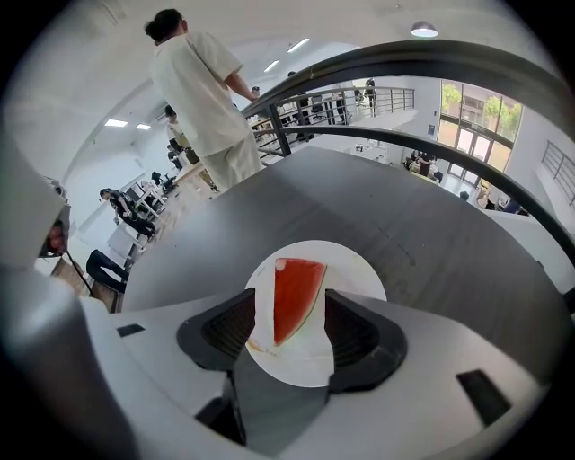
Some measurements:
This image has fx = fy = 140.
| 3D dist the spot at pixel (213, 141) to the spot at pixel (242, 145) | 15.8 cm. |
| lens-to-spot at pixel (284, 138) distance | 74.9 cm. |
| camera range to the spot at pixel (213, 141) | 59.3 cm. |
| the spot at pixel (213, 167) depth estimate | 70.0 cm. |
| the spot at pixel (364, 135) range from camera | 34.2 cm. |
